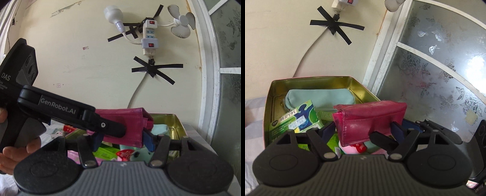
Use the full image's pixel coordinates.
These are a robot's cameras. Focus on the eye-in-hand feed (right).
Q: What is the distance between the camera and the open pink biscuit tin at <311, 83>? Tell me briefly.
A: Looks like 14.0 inches.
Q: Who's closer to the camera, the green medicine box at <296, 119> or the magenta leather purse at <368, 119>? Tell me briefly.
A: The magenta leather purse is closer.
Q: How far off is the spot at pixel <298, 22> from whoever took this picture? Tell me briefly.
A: The depth is 9.7 inches.
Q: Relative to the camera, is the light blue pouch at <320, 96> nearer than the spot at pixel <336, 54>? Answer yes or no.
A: Yes
